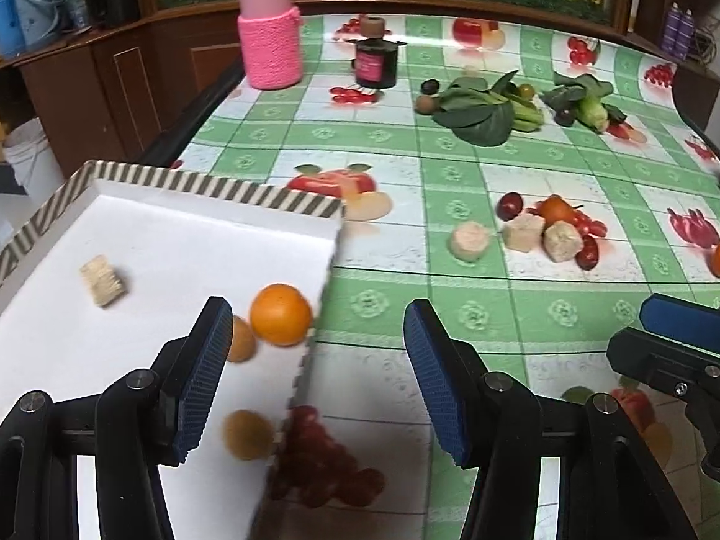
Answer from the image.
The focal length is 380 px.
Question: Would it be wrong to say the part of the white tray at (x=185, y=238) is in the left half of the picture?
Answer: no

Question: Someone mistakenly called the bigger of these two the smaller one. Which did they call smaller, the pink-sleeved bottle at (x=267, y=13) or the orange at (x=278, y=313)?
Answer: the pink-sleeved bottle

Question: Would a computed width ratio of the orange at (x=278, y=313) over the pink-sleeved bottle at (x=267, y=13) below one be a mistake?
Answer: no

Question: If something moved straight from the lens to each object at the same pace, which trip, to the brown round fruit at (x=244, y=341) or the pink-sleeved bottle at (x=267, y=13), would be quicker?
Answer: the brown round fruit

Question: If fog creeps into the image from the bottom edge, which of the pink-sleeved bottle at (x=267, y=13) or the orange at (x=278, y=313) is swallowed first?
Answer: the orange

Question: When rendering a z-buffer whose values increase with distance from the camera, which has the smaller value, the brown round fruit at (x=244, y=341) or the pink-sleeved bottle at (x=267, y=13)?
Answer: the brown round fruit

